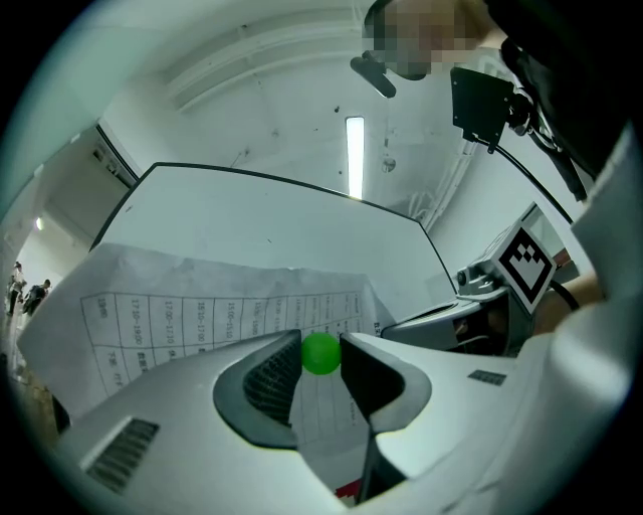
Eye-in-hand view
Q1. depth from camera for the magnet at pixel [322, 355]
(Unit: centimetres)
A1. It's 10 cm away.

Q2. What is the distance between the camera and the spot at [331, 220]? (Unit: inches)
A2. I'd estimate 17 in.

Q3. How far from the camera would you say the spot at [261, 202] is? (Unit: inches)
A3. Estimated at 14 in.

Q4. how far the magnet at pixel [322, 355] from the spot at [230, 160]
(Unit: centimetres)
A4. It comes to 269 cm.

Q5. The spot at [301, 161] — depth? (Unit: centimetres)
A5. Close to 212 cm.

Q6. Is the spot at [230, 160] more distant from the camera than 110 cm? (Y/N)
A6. Y

